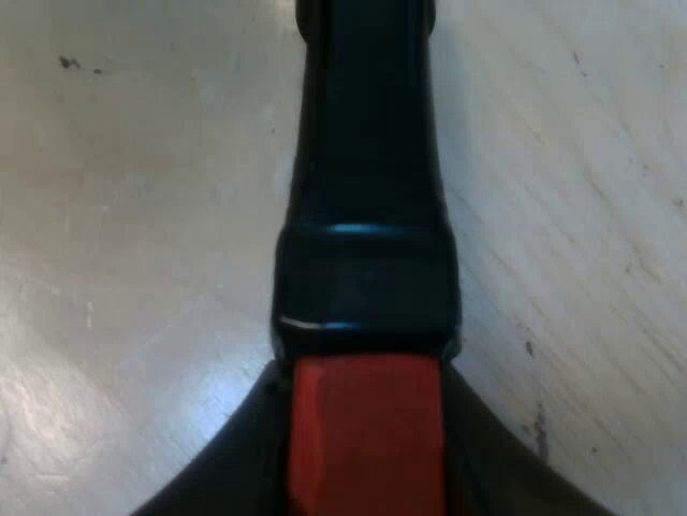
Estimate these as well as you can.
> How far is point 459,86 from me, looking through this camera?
The camera is 5.8 inches from point 459,86.
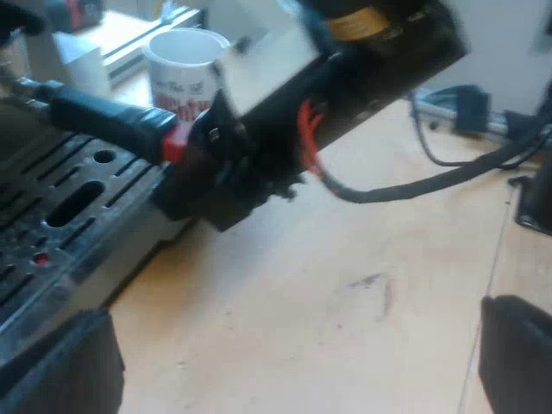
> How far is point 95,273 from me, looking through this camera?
The camera is 14.0 inches from point 95,273.
